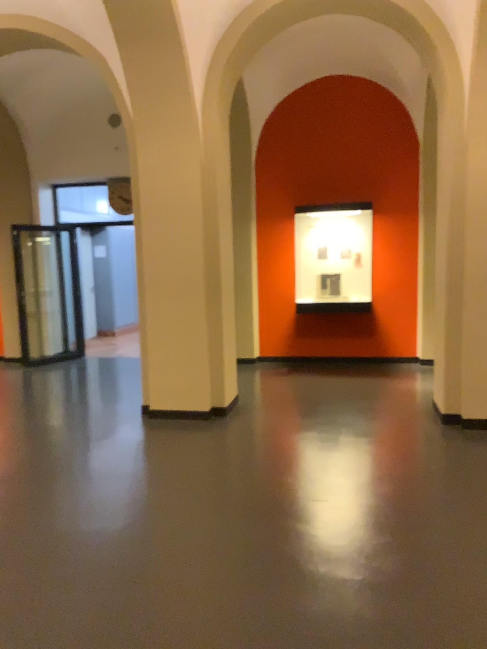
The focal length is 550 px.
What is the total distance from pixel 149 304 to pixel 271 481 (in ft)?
6.55

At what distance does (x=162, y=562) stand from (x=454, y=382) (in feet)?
9.75

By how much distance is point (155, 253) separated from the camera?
4742 mm

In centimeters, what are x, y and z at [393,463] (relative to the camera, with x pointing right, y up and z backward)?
(104, -101, -377)

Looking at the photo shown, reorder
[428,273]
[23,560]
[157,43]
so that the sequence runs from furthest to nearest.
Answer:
[428,273]
[157,43]
[23,560]

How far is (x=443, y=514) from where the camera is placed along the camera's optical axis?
3047 mm

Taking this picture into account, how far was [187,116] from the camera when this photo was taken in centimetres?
461

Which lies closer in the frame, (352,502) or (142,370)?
(352,502)

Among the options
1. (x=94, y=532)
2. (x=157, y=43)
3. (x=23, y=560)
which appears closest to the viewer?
(x=23, y=560)

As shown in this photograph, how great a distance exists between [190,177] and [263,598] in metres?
3.47

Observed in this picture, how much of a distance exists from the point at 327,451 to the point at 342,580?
161 cm

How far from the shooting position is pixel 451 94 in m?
4.27

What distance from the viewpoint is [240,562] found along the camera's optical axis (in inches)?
103

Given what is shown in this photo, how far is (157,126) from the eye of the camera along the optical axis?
4.56 meters

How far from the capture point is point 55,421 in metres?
4.91

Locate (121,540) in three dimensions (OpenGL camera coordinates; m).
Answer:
(-0.63, -1.16, -2.85)

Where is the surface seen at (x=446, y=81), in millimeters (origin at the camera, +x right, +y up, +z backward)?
(1597, 1851, -4277)

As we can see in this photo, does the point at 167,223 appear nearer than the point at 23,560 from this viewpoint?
No

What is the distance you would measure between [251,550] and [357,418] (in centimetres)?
226

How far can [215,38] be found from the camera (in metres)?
4.44

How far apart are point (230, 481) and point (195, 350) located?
64.4 inches

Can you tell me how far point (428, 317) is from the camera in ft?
15.4
